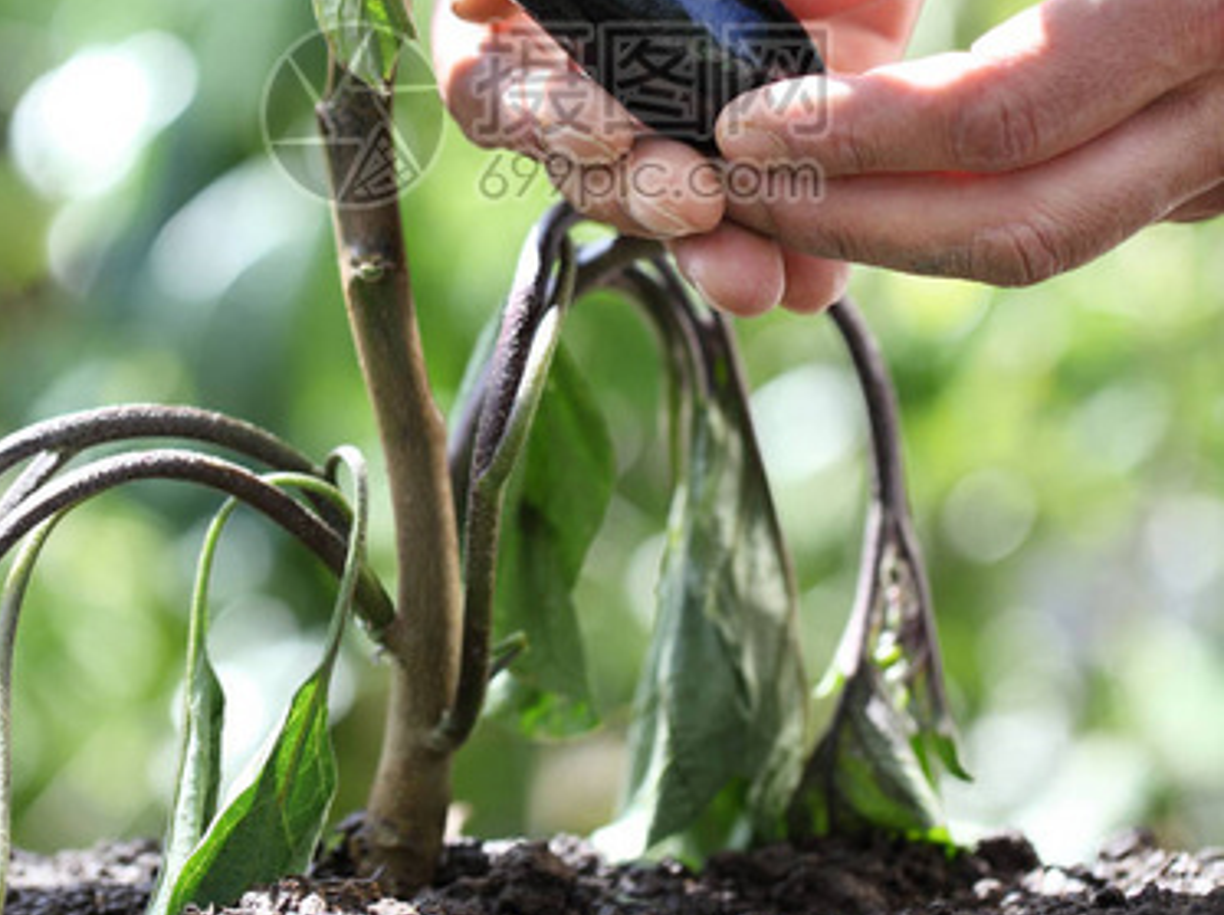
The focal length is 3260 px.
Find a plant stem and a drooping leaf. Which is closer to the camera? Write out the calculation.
Plant stem: at (349, 109), depth: about 74.2 cm
Drooping leaf: at (884, 654), depth: about 83.5 cm
Depths: 74.2 < 83.5
Answer: plant stem
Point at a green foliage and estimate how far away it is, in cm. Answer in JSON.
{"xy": [717, 650], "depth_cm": 82.5}
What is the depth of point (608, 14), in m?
0.734
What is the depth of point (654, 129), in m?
0.760
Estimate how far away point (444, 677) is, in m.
0.770
